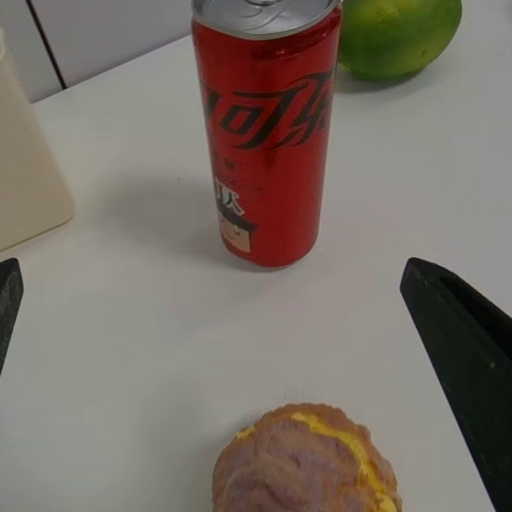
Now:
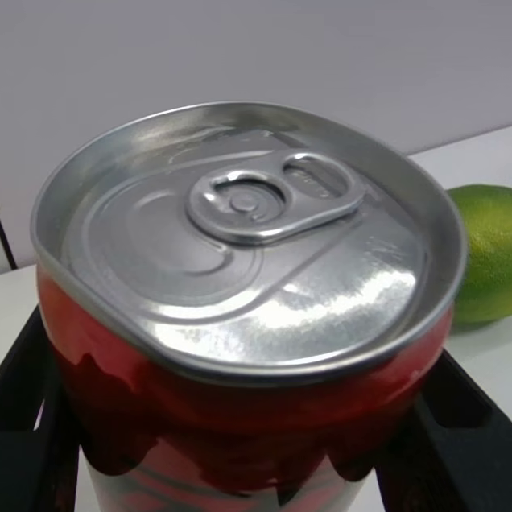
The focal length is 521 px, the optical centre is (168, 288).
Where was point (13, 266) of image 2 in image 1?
[63, 86]
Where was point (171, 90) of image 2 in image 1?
out of view
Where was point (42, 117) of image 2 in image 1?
out of view
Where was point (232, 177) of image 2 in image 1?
out of view
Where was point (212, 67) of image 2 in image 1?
out of view
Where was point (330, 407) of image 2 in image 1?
[233, 51]
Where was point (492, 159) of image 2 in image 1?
out of view
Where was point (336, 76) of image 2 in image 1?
out of view
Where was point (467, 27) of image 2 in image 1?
out of view
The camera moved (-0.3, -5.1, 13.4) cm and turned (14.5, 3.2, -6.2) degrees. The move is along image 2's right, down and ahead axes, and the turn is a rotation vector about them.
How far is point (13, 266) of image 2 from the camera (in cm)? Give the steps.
In image 1: (63, 86)
Lens distortion: small
Corrected for the turn = (63, 86) rotated by (-14.5, -3.2, 6.2) degrees = (55, 214)
Parallax in y = 214 - 266 = -52 px
Pixels from centre = 214 - 288 = -74 px
Depth = (focal length * move down - pixels from centre * move ahead) / parallax = (521 * (-5.1) - (-74) * 13.4) / (-52) = (-2657.1 - (-991.6)) / (-52) = -1665.5 / (-52) = 32.0 cm
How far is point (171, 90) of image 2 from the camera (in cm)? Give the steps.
In image 1: out of view, so can't triangulate
Depth by eye ≈ 28.4 cm
